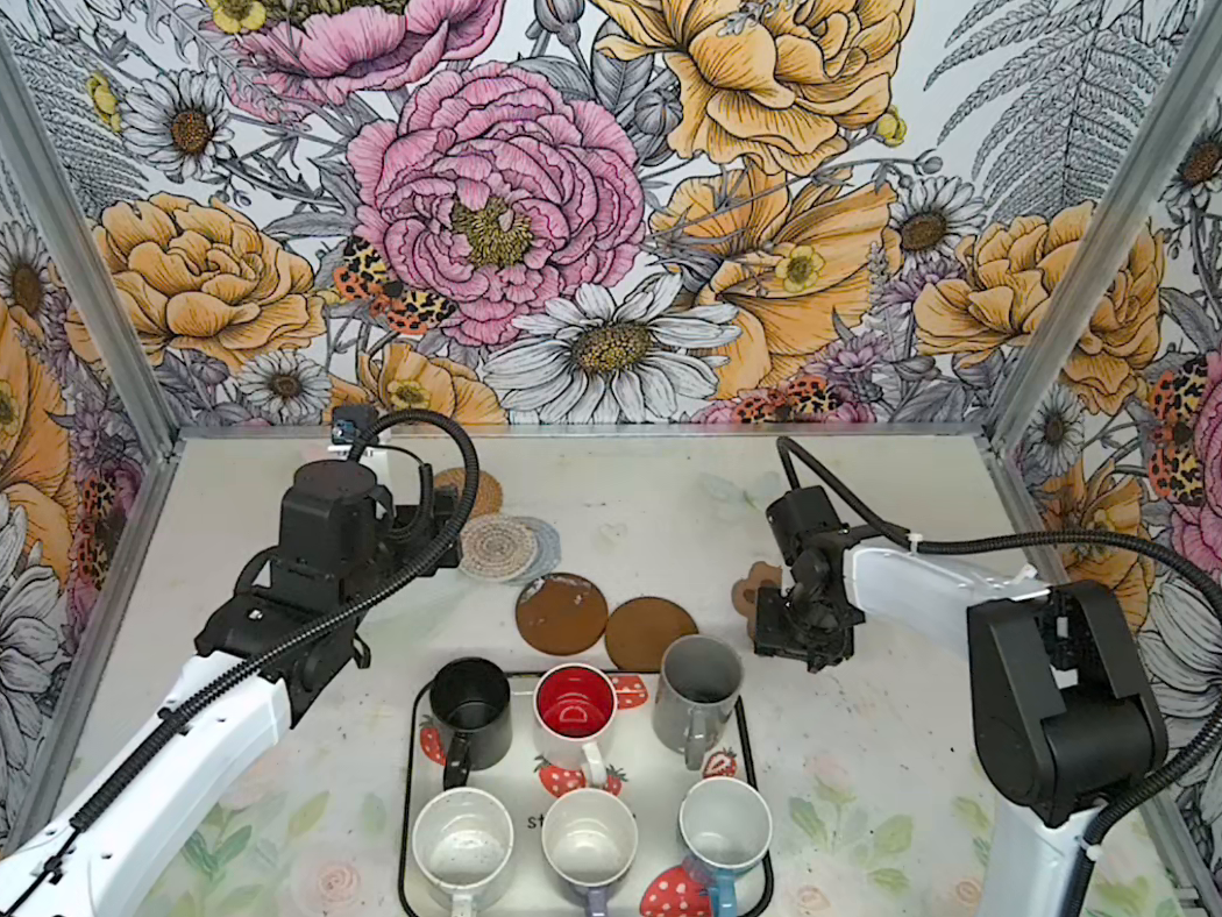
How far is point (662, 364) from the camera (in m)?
1.209
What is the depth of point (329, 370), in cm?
121.1
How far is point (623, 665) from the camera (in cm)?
100.1
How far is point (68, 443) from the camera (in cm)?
105.4
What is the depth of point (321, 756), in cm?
93.7
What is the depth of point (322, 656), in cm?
57.4
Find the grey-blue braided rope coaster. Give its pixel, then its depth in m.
(548, 537), 1.122 m
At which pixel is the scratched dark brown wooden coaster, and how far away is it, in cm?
(562, 613), 104.1 cm
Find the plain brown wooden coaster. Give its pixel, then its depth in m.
(639, 631), 1.032 m
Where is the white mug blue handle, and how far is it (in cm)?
(717, 812), 87.3 cm
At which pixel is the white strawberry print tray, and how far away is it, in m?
(597, 803), 0.810 m
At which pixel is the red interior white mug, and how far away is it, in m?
(574, 705), 0.952 m
